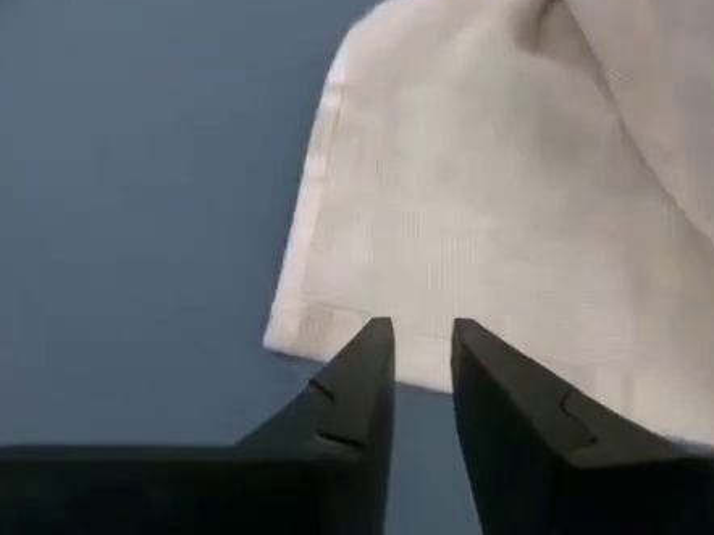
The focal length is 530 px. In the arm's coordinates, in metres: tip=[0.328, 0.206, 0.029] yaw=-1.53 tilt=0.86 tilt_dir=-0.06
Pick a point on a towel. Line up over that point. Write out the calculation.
Towel: at (341, 303)
Where the gripper would land: (400, 382)
Error right in the picture ~ -0.016 m
Error up in the picture ~ 0.022 m
Picture right, in the arm's axes = (cos(yaw), sin(yaw)) = (cos(-1.53), sin(-1.53)) = (0.041, -0.999)
Picture up, in the arm's axes = (-sin(yaw), cos(yaw)) = (0.999, 0.041)
Move = error right * picture right + error up * picture up = -0.016 * (0.041, -0.999) + 0.022 * (0.999, 0.041) = (0.021, 0.017) m
New position = tip + move = (0.328, 0.206) + (0.021, 0.017) = (0.349, 0.223) m
Length of the move = sqrt(0.021**2 + 0.017**2) = 0.027 m
Lined up before the move (within 0.02 m)? 0.027 >= 0.02, so no
